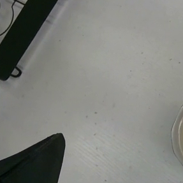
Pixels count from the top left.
depth of the point at (141,131)
Measure in centimetres.
=> 34.1 cm
Of the two, the point at (67,39) and the point at (81,176), which one is farther back?
=> the point at (67,39)
What is the true 3D distance from the point at (110,132) to the point at (51,95)? Measure in centimetres.
=> 11.7 cm
In this picture, how far from the camera is the point at (74,160)? Measure in centimetres.
=> 37.3 cm
How far is the point at (67,39) from the point at (81,176)? Measure in centimetres.
=> 21.5 cm
From where this photo was taken, how far away is the point at (51,95)? Measure in centimetres.
=> 41.3 cm
